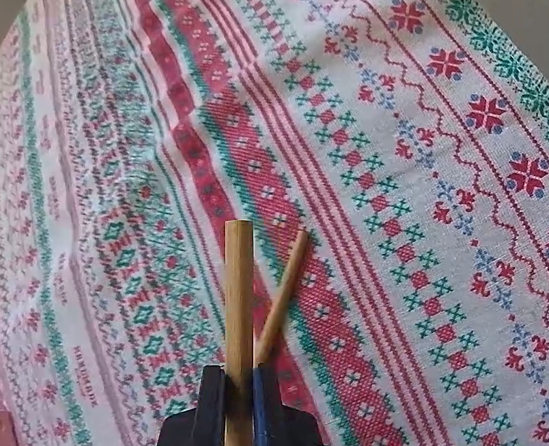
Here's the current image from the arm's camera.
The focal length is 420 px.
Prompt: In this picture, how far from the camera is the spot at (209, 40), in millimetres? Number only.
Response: 237

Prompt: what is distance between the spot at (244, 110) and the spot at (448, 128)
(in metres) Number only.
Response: 0.100

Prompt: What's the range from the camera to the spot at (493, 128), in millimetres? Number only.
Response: 145

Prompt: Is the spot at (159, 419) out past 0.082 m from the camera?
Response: Yes

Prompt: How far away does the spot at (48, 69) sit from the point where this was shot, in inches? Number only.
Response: 13.6

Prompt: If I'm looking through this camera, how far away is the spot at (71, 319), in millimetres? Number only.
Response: 249

